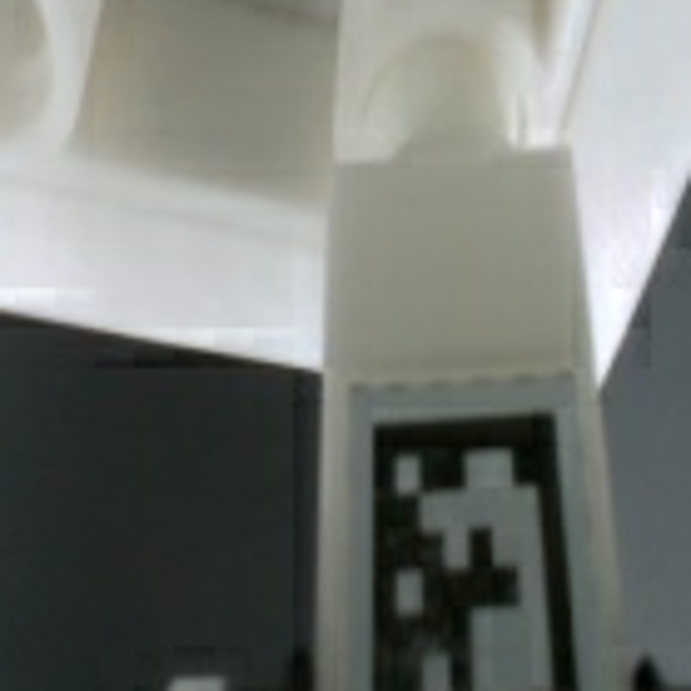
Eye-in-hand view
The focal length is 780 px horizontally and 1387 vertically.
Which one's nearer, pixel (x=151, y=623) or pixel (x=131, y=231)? pixel (x=131, y=231)
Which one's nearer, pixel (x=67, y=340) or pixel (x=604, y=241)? pixel (x=604, y=241)
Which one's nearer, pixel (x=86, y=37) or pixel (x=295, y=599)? pixel (x=86, y=37)
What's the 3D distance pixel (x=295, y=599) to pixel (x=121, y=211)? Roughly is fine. 141 mm
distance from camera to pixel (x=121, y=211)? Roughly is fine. 129 mm
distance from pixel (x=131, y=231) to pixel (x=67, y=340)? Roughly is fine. 73 mm
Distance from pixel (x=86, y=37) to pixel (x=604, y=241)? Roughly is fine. 80 mm
